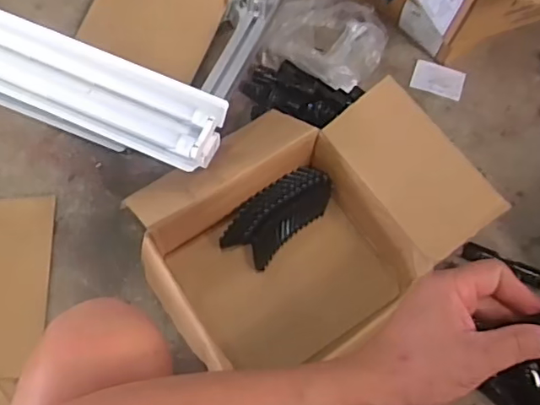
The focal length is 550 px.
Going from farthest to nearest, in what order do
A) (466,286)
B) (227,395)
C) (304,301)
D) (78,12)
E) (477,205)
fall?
(78,12) > (304,301) > (477,205) > (466,286) > (227,395)

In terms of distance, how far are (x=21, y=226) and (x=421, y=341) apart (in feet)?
2.338

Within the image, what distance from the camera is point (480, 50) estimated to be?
1.123 metres

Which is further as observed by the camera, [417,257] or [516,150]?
[516,150]

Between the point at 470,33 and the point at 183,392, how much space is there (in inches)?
33.24

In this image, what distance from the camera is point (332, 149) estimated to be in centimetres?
84.2

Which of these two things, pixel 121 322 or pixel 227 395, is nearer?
pixel 227 395

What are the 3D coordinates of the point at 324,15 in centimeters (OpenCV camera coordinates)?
(10.9, -37.5, 110.4)

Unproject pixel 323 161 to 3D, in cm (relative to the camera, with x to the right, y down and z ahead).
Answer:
(8.7, -6.7, 89.6)

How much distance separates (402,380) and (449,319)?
52 millimetres

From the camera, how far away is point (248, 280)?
0.880m

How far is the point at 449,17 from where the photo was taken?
903 millimetres

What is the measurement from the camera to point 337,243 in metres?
0.918

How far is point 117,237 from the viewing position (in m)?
0.904

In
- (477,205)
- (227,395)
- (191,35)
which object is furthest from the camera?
(191,35)

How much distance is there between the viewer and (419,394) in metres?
0.371

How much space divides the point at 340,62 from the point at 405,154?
9.22 inches

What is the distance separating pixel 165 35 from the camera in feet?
3.256

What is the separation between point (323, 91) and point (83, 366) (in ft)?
2.428

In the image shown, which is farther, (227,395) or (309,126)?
(309,126)

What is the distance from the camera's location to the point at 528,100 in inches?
42.66

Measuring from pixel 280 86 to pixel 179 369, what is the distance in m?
0.534

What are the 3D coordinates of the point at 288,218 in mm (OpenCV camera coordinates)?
(30, 27, 903)
